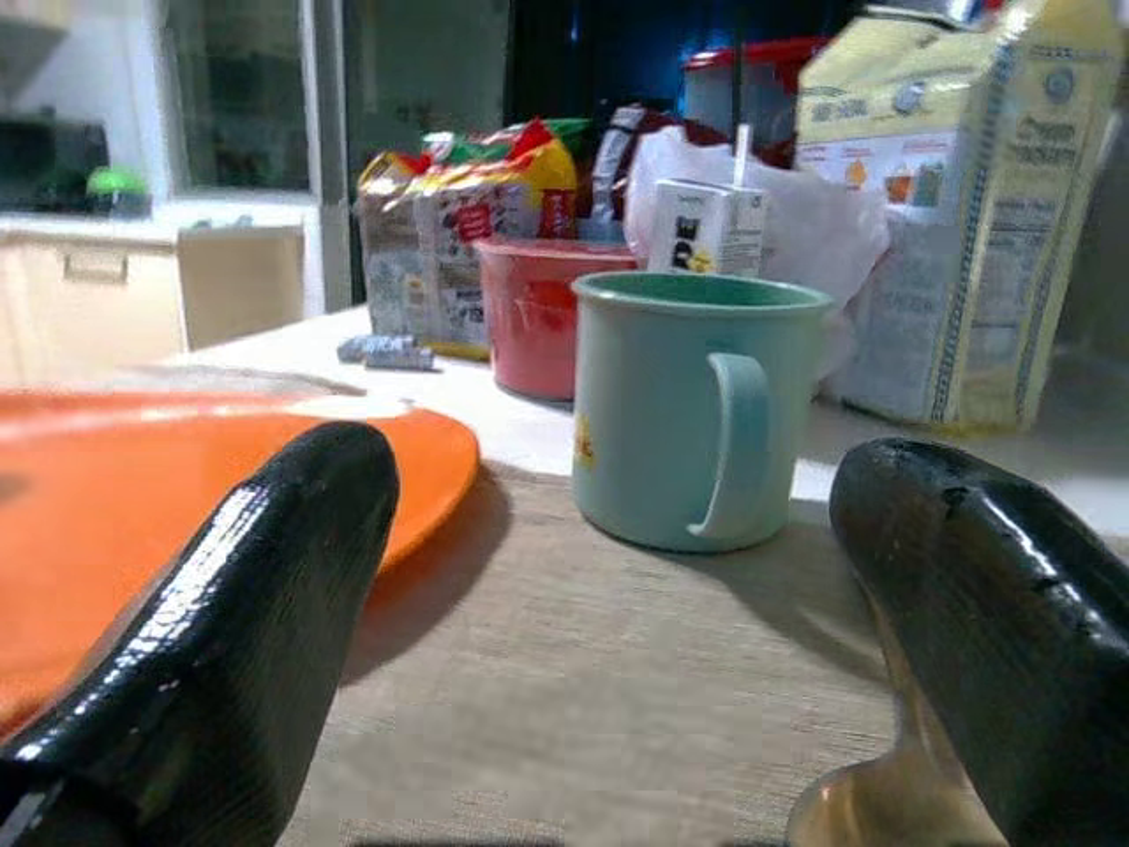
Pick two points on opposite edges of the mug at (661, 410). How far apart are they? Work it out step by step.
Physical size ≈ 7.4 cm
Edge pixels: (575, 403), (803, 422)
Size in pixels = √((803 − 575)² + (422 − 403)²) = 229 px
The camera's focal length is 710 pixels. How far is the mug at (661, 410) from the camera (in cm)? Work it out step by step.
Depth = focal length × physical size / size in pixels = 710 × 7.4 / 229 = 22.9 cm
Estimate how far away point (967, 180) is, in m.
0.329
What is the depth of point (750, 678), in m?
0.169
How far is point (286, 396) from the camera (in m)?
0.367
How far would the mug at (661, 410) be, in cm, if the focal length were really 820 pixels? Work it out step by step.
Depth = focal length × physical size / size in pixels = 820 × 7.4 / 229 = 26.5 cm
